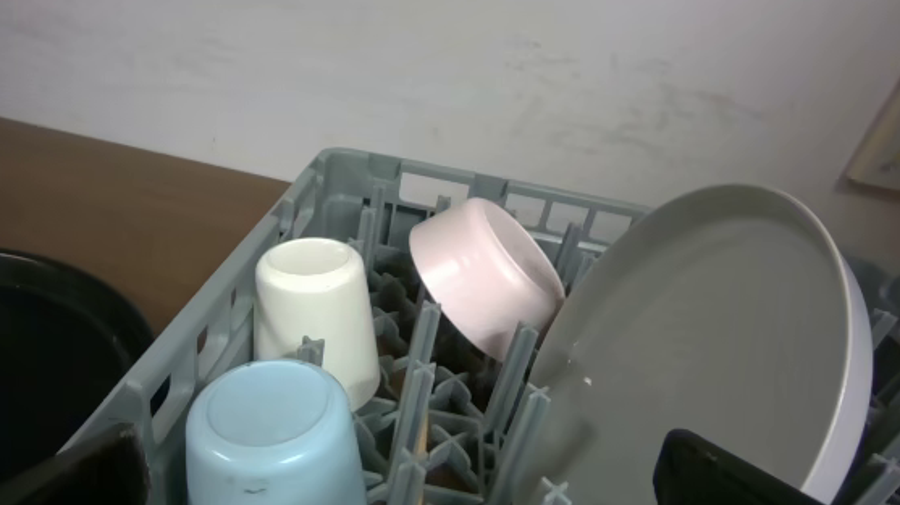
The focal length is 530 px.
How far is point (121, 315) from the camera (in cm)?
34.7
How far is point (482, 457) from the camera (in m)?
0.297
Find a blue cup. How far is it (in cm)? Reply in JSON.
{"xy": [278, 455], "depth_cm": 16.3}
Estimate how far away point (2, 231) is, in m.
0.442
